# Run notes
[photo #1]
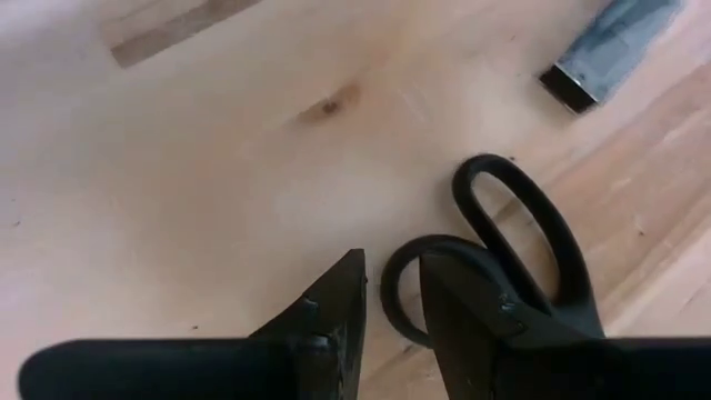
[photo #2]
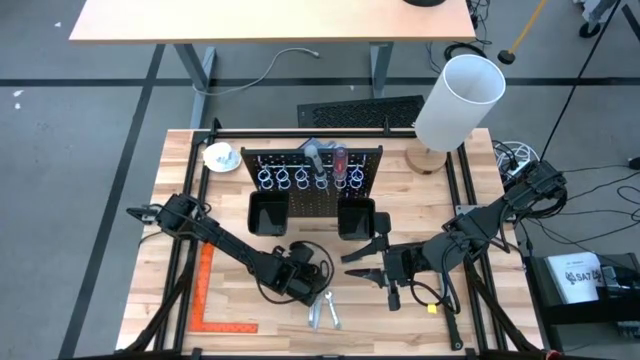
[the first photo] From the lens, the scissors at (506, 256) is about 126 millimetres away.
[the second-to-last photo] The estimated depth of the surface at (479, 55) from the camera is 148 millimetres.
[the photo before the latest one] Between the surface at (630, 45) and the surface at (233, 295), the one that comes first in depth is the surface at (233, 295).
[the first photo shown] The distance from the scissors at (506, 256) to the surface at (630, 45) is 101 millimetres.
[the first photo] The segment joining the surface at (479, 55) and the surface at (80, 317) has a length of 170 millimetres.
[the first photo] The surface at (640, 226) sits 140 millimetres from the camera.
